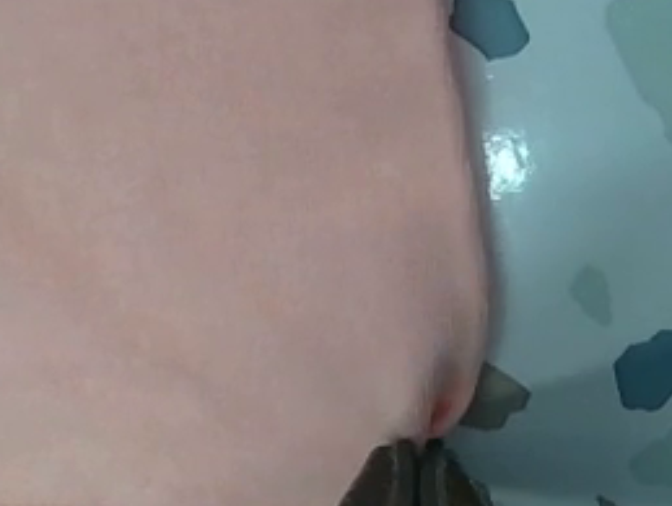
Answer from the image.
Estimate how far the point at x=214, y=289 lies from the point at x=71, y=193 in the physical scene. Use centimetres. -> That's roughly 2.5 cm.
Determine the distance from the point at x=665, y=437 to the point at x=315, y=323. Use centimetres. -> Roughly 5.1 cm.
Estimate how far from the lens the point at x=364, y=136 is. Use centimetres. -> 13.2 cm from the camera.
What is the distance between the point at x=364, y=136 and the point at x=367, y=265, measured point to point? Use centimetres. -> That's roughly 1.8 cm.
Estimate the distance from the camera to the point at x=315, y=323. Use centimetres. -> About 14.4 cm from the camera.
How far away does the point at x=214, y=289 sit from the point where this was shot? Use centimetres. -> That's 14.9 cm.
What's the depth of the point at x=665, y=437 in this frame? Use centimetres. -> Around 13.5 cm.
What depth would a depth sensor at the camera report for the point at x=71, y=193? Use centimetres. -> Roughly 15.3 cm from the viewpoint.
